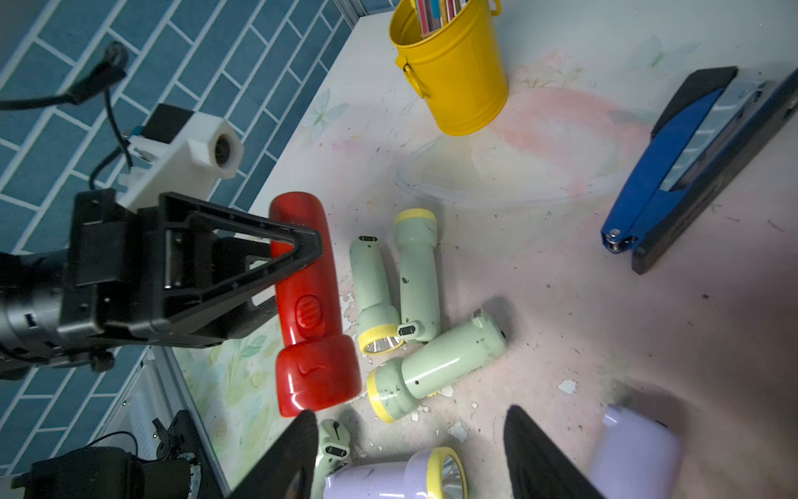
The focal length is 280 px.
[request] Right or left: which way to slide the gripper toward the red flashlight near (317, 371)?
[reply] left
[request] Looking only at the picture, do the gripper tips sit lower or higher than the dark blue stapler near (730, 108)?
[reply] lower
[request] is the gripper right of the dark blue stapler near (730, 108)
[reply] no
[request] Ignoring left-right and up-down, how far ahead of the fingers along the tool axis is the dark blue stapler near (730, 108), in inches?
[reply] 6 in
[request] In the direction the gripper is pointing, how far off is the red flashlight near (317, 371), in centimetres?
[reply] 4 cm
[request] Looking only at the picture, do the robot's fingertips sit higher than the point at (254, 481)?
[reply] yes
